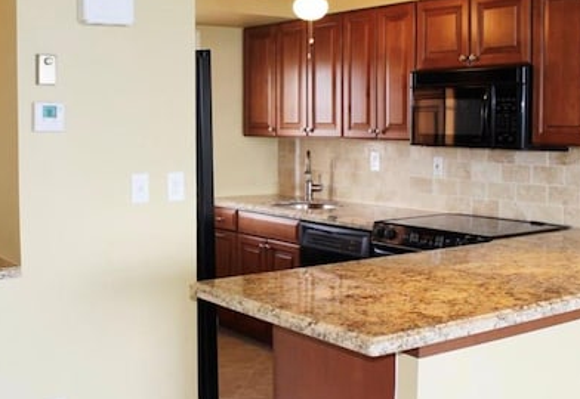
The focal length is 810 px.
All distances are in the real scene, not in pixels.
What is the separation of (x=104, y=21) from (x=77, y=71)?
235 mm

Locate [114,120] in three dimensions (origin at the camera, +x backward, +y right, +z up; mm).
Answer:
(-3450, -748, 338)

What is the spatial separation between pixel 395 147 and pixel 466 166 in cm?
62

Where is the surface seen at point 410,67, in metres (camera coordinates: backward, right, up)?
(-4.78, 0.71, 0.78)

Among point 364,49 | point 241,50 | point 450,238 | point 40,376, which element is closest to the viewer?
point 40,376

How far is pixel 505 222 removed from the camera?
453cm

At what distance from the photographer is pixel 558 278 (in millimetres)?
2919

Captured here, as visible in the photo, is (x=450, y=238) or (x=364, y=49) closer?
(x=450, y=238)

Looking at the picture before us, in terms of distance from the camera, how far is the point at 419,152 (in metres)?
5.21

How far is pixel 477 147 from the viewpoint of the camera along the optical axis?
435 centimetres

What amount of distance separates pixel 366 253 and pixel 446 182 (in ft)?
2.55

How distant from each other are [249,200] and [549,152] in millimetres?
2310

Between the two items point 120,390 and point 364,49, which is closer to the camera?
point 120,390

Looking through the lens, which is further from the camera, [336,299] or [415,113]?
[415,113]

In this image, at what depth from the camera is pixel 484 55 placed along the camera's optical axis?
4.33m

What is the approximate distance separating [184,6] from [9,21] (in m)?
0.76

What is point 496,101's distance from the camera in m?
4.22

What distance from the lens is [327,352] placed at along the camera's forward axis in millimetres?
2629

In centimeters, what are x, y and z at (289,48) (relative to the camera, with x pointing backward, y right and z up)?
(-570, -1, 107)

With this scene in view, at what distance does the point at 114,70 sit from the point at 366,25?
2121 mm

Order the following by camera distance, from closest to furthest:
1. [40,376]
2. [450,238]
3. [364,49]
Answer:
[40,376] < [450,238] < [364,49]

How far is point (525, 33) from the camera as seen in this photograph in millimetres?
4095

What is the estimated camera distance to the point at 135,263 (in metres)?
3.56
